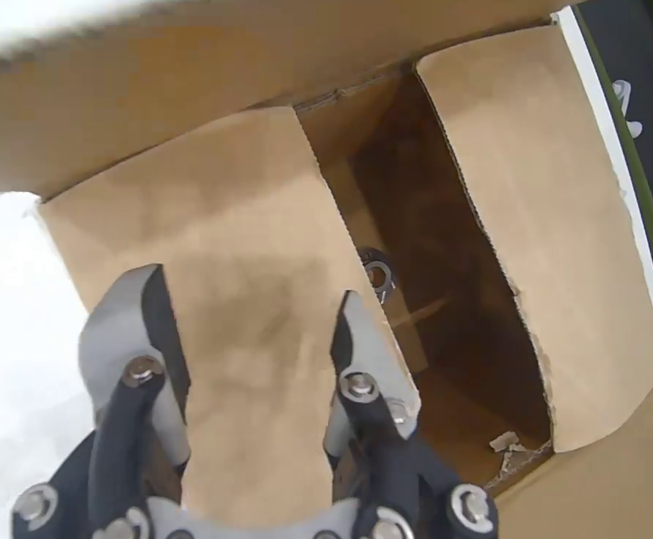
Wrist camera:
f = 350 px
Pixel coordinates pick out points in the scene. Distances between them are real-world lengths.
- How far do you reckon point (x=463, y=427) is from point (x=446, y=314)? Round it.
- roughly 14 centimetres
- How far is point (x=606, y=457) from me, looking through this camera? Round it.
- roughly 22 centimetres
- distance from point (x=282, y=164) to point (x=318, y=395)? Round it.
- roughly 11 centimetres
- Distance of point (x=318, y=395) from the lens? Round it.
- roughly 15 centimetres
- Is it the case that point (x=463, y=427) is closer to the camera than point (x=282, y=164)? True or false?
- false
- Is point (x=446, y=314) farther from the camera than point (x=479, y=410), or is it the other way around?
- point (x=446, y=314)
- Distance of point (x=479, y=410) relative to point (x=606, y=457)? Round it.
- roughly 8 centimetres
